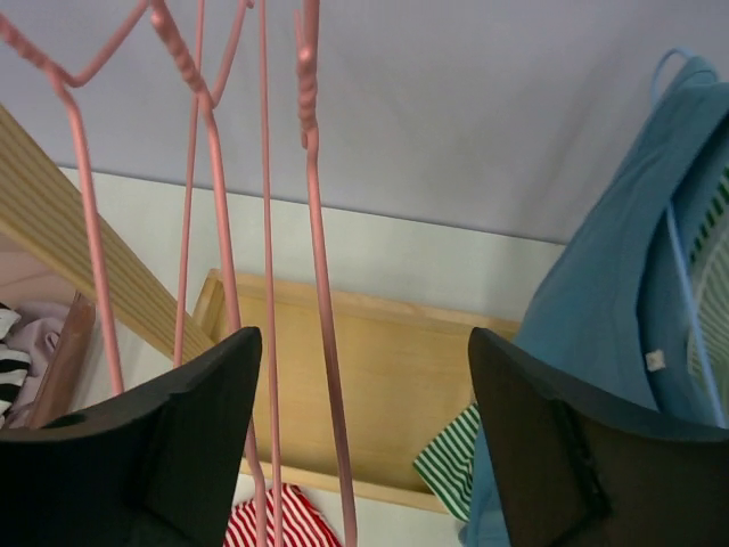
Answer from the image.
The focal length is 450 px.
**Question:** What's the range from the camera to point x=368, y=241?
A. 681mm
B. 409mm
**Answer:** A

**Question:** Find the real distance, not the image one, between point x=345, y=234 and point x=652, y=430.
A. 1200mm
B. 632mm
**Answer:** B

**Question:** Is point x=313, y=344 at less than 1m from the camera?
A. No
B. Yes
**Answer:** B

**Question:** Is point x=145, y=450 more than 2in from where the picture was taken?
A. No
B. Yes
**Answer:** B

